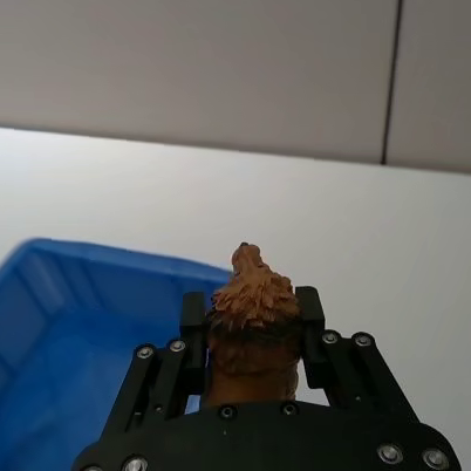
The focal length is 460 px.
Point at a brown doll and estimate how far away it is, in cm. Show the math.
Position in the image: (253, 318)
Opposite edges: (208, 323), (301, 327)
Size in the image = sqrt((301 - 208)**2 + (327 - 323)**2) = 93 px
Actual size ~ 3.1 cm
Distance from the camera = focal length * actual size / size in the image = 460 * 3.1 / 93 = 15.3 cm
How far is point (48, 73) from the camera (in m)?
0.54
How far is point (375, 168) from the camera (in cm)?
46.4
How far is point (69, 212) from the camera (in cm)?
47.0
